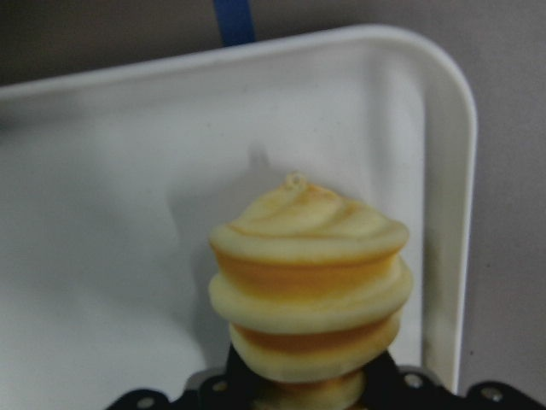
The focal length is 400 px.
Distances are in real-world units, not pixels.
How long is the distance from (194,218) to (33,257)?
0.062 metres

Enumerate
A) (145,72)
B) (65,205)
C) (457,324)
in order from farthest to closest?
1. (457,324)
2. (65,205)
3. (145,72)

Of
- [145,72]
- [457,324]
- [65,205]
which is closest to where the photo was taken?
[145,72]

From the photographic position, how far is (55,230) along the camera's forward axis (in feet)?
0.466

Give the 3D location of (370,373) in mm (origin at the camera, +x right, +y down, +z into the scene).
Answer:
(28, 48, 114)

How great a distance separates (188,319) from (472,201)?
119mm

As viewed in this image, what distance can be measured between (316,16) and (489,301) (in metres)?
0.132

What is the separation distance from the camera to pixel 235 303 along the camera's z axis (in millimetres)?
123

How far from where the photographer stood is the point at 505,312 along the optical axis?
169 mm

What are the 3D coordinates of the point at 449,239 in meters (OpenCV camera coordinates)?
(0.065, 0.013, 0.147)

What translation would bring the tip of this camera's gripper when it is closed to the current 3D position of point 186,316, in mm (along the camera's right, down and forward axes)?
(-48, -12, 2)

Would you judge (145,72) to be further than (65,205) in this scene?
No

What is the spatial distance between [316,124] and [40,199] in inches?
3.86

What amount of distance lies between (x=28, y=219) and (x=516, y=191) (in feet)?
0.575

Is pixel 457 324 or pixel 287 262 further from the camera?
pixel 457 324

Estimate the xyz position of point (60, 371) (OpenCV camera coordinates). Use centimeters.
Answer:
(-9.2, 7.2, 17.0)

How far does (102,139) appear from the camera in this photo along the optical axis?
0.129 metres

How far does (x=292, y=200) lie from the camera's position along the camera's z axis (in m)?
0.135

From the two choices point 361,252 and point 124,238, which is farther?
point 124,238

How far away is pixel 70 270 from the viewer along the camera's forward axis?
150 millimetres

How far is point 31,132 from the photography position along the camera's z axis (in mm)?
126

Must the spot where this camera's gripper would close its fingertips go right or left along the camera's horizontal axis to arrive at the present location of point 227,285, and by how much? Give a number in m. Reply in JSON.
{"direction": "left", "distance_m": 0.027}

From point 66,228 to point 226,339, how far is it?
0.077m

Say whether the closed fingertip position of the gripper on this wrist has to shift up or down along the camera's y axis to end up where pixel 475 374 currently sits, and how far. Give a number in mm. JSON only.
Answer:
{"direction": "down", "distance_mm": 21}

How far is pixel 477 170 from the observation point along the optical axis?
14.0 cm

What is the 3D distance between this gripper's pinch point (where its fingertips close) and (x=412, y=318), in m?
0.048

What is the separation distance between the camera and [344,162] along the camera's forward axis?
0.137 metres
